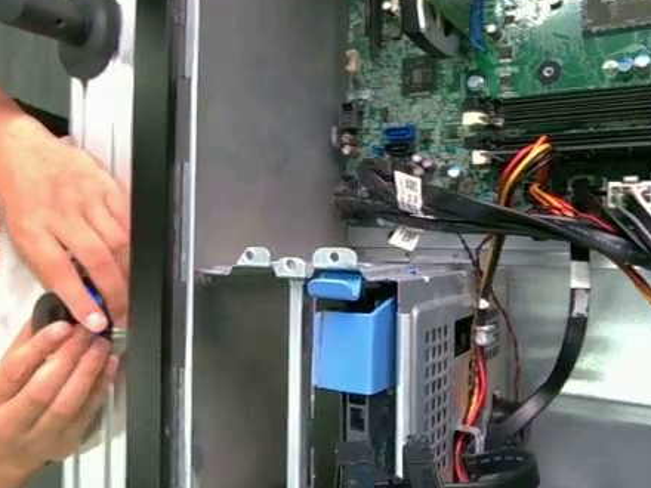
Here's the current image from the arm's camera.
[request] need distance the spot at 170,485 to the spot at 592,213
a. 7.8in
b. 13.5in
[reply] a. 7.8in
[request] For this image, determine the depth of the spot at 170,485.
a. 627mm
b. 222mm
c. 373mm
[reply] b. 222mm
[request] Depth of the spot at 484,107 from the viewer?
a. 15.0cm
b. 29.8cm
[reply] b. 29.8cm
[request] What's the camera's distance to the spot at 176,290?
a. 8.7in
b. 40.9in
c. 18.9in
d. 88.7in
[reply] a. 8.7in
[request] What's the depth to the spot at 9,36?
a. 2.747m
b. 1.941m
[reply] b. 1.941m
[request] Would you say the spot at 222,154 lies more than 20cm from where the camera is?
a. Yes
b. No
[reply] a. Yes
